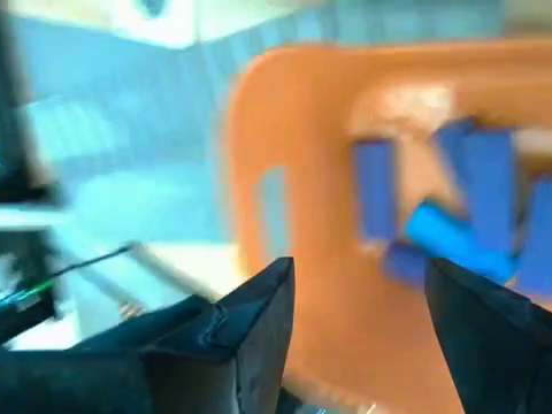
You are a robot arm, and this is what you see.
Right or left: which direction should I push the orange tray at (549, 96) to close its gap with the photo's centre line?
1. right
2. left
2
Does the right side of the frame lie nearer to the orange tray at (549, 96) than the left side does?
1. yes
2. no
1
